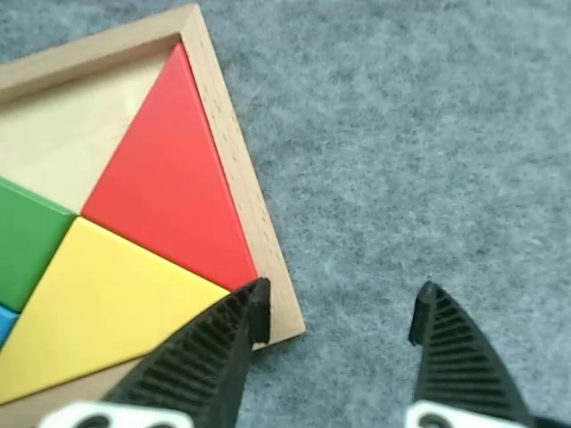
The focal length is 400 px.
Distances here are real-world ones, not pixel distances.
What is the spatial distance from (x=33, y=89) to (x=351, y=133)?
0.116 meters

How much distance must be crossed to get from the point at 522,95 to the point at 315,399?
132mm

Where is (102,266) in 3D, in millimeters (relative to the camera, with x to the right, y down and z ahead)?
(-63, 17, 131)

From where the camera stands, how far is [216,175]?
13.6 cm

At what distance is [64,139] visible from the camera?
0.475ft

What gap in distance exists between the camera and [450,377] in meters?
0.086

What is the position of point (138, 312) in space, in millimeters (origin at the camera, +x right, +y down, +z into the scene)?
(-50, 31, 128)

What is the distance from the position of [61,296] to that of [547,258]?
16.3cm

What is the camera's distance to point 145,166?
0.136 metres

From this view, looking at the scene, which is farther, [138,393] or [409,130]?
[409,130]

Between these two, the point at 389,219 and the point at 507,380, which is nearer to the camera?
the point at 507,380

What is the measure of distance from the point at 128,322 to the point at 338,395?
0.236ft

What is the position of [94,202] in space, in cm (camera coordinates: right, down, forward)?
(-6.7, -0.4, 13.4)

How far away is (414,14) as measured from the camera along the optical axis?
6.12 inches

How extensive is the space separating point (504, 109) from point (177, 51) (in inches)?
4.75

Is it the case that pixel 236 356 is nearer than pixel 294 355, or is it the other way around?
pixel 236 356

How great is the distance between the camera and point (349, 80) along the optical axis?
0.496 ft

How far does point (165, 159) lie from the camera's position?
136 mm

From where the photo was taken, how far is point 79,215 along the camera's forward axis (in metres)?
0.135

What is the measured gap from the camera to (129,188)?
135 millimetres

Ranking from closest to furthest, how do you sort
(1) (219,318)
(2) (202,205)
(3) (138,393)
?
1. (3) (138,393)
2. (1) (219,318)
3. (2) (202,205)

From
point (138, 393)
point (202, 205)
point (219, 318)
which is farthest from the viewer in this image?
point (202, 205)

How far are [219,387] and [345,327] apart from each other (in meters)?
0.065
